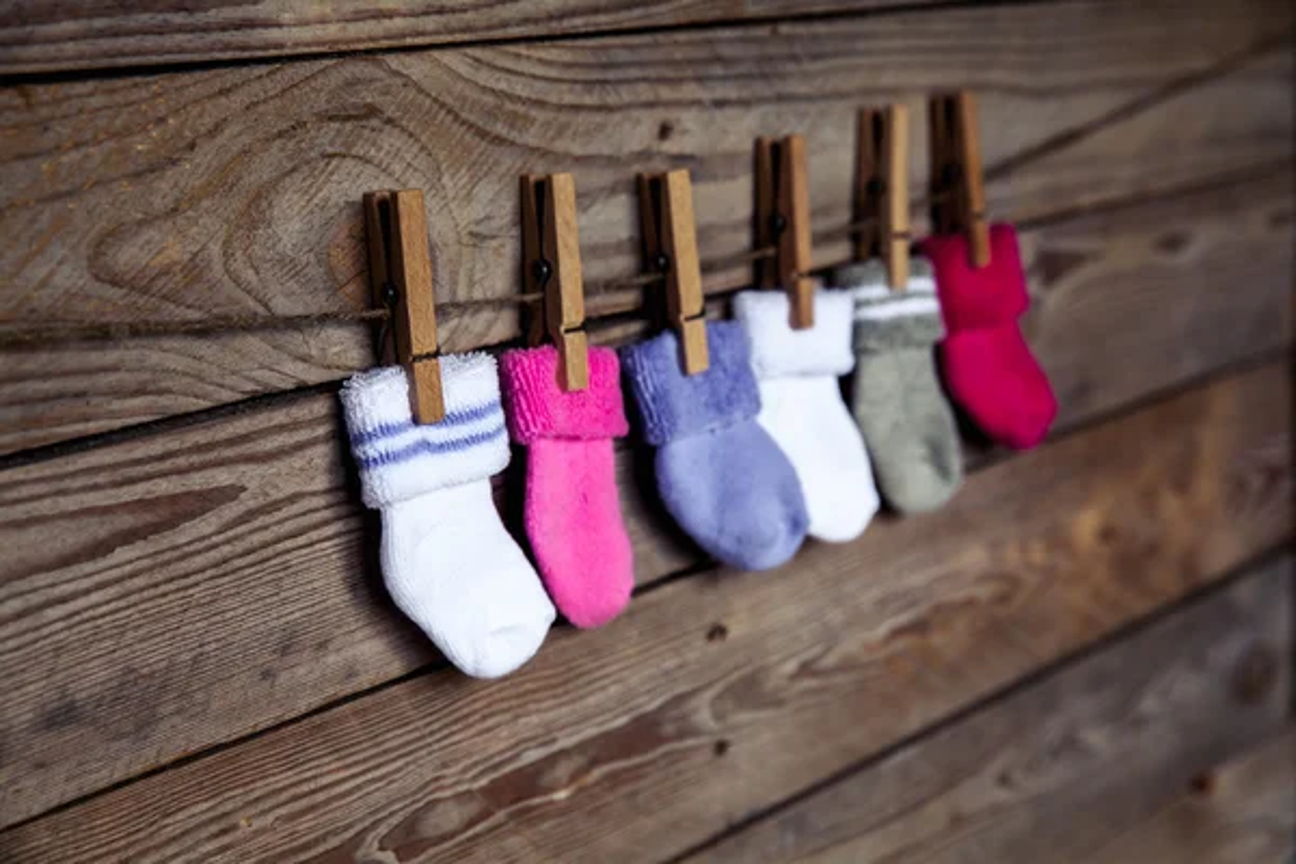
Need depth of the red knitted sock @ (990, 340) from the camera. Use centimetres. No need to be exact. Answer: 83
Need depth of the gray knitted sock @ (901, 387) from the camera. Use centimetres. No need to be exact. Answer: 81
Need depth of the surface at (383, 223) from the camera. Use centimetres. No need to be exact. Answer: 68
